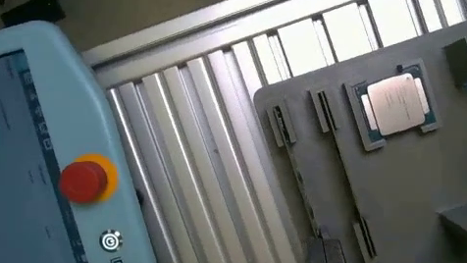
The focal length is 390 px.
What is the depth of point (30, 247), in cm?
29.6
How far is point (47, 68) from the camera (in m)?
0.28
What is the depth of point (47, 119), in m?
0.28
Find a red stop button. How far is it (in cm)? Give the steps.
Pixel: (83, 182)
Edges: (83, 161), (83, 202)
Span in pixels = 202 - 161 = 41 px
Real span ≈ 2.9 cm
Distance = focal length × real span / span in pixels = 390 × 2.9 / 41 = 27.6 cm
